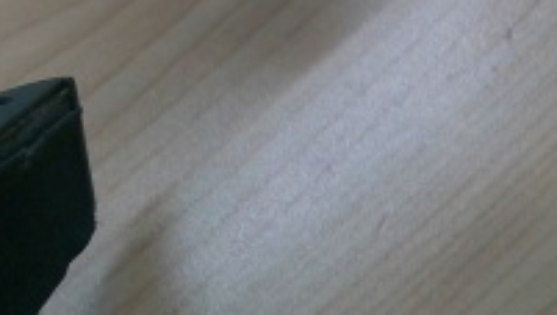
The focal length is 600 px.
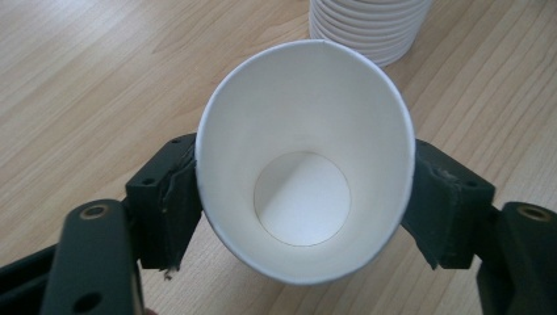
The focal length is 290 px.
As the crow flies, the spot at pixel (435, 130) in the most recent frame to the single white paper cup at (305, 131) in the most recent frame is 0.084 meters.
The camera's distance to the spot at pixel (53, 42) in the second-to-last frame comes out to 0.132 meters.
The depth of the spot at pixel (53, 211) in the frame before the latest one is 0.084 meters.
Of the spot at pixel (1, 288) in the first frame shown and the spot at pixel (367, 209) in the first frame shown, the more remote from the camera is the spot at pixel (367, 209) in the first frame shown.
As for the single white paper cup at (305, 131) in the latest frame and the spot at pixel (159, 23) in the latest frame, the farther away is the spot at pixel (159, 23) in the latest frame.
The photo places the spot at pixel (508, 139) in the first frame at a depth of 0.113 meters.
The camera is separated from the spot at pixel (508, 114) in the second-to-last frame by 0.115 meters.
